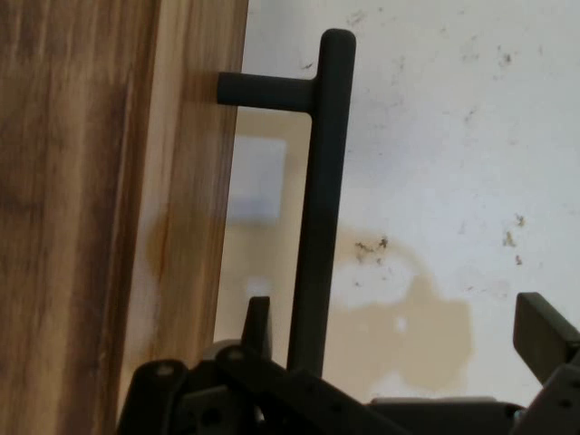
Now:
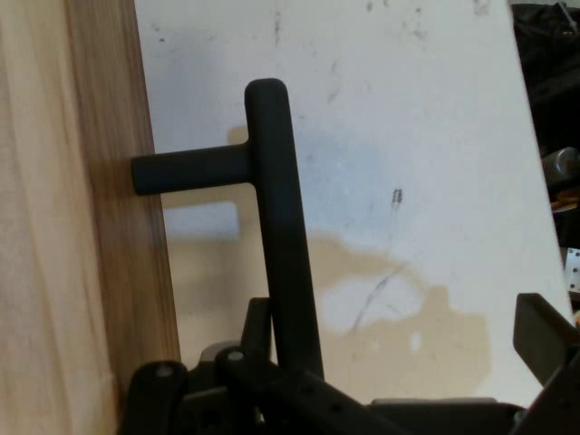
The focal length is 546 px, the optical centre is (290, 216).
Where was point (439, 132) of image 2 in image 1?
out of view
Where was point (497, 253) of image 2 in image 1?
out of view
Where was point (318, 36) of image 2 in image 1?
out of view
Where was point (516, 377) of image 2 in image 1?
out of view
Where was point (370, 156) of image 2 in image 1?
out of view
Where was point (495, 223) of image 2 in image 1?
out of view
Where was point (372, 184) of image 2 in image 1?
out of view
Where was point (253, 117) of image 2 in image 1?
moved
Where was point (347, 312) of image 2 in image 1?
out of view
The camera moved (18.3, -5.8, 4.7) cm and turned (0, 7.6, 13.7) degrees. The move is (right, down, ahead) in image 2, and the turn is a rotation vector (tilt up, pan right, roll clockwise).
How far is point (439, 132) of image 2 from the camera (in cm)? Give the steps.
Same point in image 1: out of view, so can't triangulate
Depth: about 25.9 cm
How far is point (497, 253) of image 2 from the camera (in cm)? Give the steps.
Same point in image 1: out of view, so can't triangulate
Depth: about 26.0 cm
